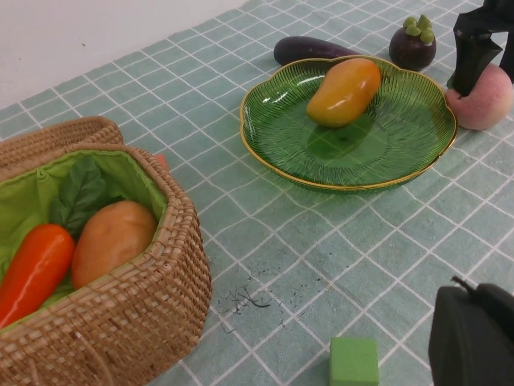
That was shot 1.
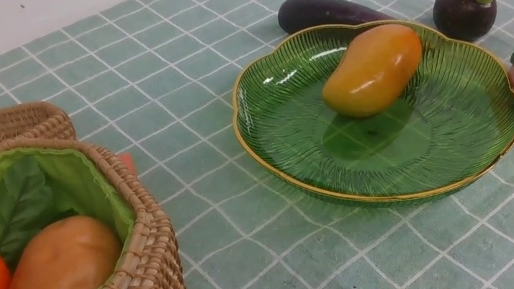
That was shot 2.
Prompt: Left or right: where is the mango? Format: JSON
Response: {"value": "right"}

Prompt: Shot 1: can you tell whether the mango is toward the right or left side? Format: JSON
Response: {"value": "right"}

